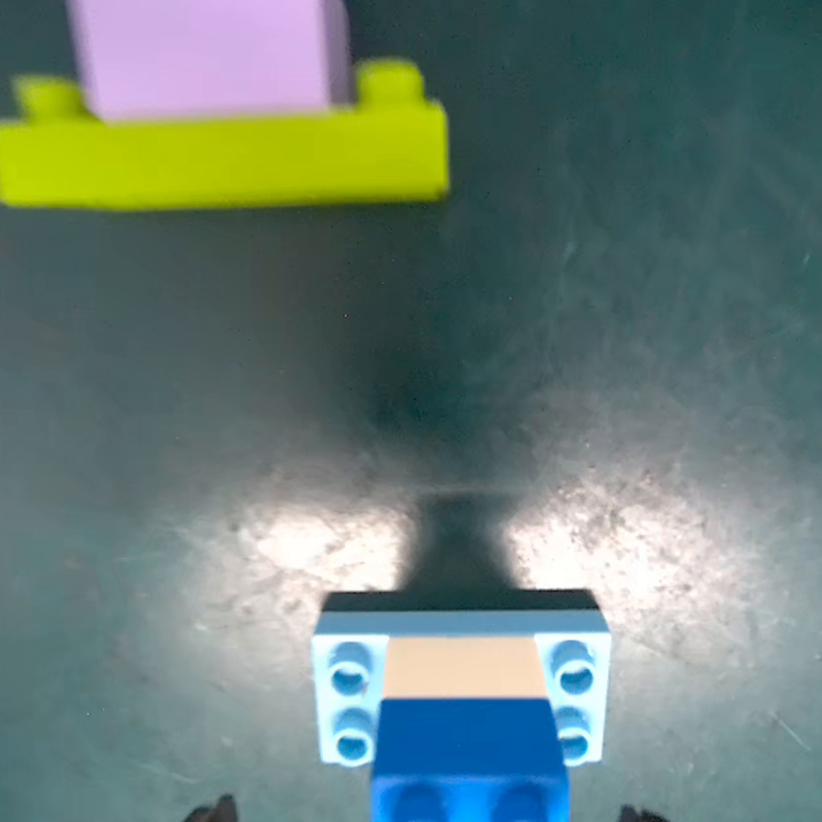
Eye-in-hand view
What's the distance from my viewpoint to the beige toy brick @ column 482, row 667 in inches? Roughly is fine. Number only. 5
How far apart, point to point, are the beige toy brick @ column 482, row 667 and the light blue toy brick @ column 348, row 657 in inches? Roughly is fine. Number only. 1
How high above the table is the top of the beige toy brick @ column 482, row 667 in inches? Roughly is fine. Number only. 1
